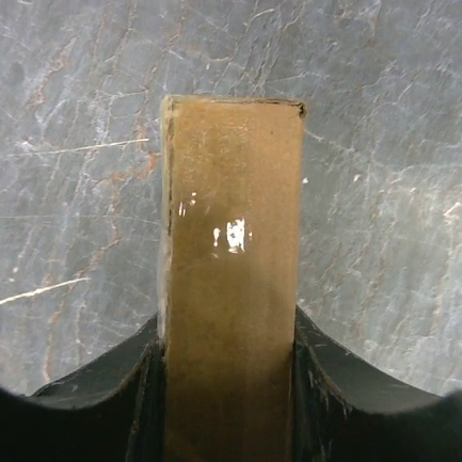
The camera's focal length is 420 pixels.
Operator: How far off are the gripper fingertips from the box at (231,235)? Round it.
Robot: about 2 inches
